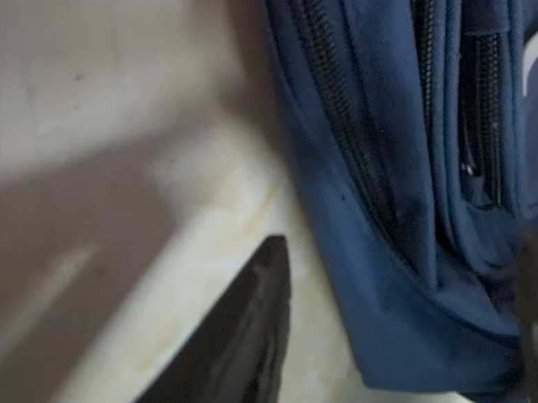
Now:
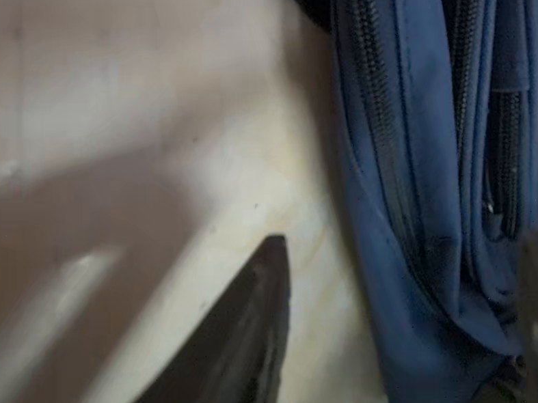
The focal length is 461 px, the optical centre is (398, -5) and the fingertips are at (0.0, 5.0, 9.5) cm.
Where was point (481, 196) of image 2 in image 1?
[458, 154]
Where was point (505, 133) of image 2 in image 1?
[483, 83]
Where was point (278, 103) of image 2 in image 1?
[198, 46]
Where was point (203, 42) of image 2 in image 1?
out of view
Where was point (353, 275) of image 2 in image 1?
[308, 241]
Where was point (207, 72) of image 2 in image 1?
out of view
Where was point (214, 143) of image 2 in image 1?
[107, 85]
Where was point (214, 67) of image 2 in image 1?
out of view
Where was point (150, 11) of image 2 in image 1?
out of view
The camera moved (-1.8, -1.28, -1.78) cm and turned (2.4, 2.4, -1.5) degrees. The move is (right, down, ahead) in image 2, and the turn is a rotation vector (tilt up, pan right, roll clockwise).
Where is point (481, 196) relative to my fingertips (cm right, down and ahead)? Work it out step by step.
In image 1: (458, 154)
Lens distortion: small
Corrected for the turn = (458, 154) rotated by (-2.4, -2.4, 1.5) degrees = (435, 176)
Parallax in x = 435 - 481 = -46 px
Pixels from centre = 435 - 398 = 37 px
Depth = (focal length * move right - pixels from centre * move ahead) / parallax = (461 * (-1.8) - 37 * (-1.78)) / (-46) = (-829.8 - (-65.86)) / (-46) = -763.94 / (-46) = 16.6 cm
Right of the camera: about 3.0 cm
Down from the camera: about 6.8 cm
Offset = (right, down, depth) - fingertips = (3.0, 6.8, 16.6) - (0.0, 5.0, 9.5) = (3.0, 1.8, 7.1) cm
Is that point where the fingertips would close? no
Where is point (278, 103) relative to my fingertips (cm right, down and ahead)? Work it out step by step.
In image 1: (198, 46)
Lens distortion: small
Corrected for the turn = (198, 46) rotated by (-2.4, -2.4, 1.5) degrees = (172, 61)
Parallax in x = 172 - 278 = -106 px
Pixels from centre = 172 - 398 = -226 px
Depth = (focal length * move right - pixels from centre * move ahead) / parallax = (461 * (-1.8) - (-226) * (-1.78)) / (-106) = (-829.8 - 402.28) / (-106) = -1232.08 / (-106) = 11.6 cm
Right of the camera: about -3.0 cm
Down from the camera: about 2.5 cm
Offset = (right, down, depth) - fingertips = (-3.0, 2.5, 11.6) - (0.0, 5.0, 9.5) = (-3.0, -2.5, 2.1) cm
Is that point where the fingertips would close? no
